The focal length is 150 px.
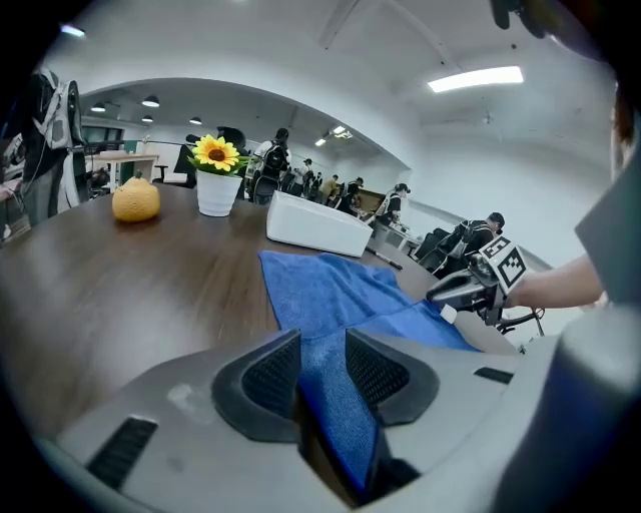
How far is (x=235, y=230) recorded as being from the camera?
11.43 inches

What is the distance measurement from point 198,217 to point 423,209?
3.511m

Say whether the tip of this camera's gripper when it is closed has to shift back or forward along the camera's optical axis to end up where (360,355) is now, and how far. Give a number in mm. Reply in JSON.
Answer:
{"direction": "back", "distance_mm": 20}

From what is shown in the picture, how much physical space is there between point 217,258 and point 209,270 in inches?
1.22

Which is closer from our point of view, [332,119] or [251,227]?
[251,227]

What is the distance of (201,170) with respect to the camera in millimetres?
244

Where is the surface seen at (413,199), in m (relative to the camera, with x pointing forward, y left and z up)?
(2.924, -1.953, 1.247)

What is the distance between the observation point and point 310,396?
0.299 ft

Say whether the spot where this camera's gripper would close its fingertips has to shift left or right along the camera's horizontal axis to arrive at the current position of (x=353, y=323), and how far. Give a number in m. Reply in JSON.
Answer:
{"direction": "right", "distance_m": 0.028}

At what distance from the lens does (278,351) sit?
8.4 cm

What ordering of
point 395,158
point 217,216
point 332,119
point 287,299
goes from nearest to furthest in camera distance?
1. point 287,299
2. point 217,216
3. point 332,119
4. point 395,158

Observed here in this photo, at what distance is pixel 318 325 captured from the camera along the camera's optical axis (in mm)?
160

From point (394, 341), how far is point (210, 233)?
12.32 inches

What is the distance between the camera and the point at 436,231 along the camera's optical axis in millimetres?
2381

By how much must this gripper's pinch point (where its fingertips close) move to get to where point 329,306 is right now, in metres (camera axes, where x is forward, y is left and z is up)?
(0.084, 0.001, -0.011)

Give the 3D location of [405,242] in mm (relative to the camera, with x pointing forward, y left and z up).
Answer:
(2629, -1519, 259)

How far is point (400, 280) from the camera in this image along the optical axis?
38.2cm

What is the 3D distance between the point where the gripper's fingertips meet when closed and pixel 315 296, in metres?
0.095

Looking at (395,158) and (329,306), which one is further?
(395,158)

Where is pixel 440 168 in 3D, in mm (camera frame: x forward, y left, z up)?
(2310, -2301, 1743)

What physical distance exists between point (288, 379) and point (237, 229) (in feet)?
0.974

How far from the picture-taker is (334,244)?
36.6 centimetres

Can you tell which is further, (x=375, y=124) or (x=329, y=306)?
(x=375, y=124)

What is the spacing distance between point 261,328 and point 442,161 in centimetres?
374.8

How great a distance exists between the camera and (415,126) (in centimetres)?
227.5

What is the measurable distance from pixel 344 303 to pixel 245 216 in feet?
1.136

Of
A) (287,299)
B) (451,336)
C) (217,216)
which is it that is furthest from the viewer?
(217,216)
